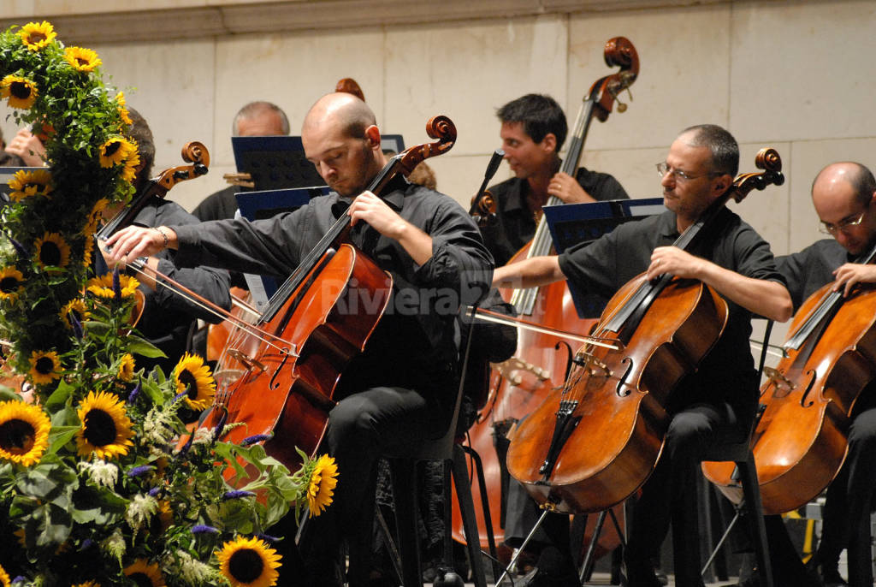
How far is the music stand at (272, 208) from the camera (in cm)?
1014.5
